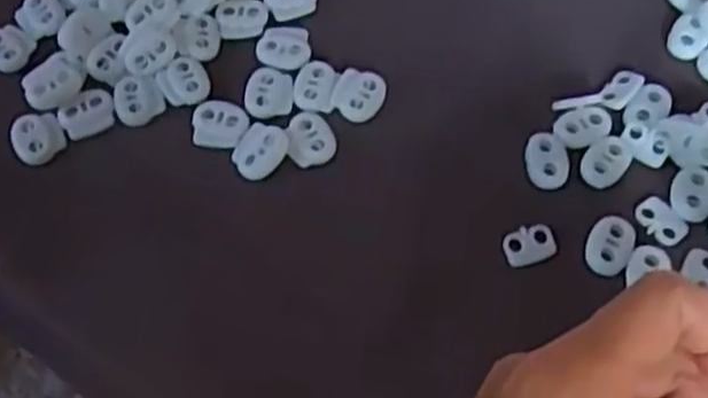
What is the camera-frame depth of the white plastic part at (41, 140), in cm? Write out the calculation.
Opposite edges: (10, 140), (67, 140)
True size across the view ≈ 2.3 cm
Size in the image = 67 − 10 = 57 px
Focal length ≈ 870 px
Distance from the camera = focal length × true size / size in the image = 870 × 2.3 / 57 = 35.1 cm
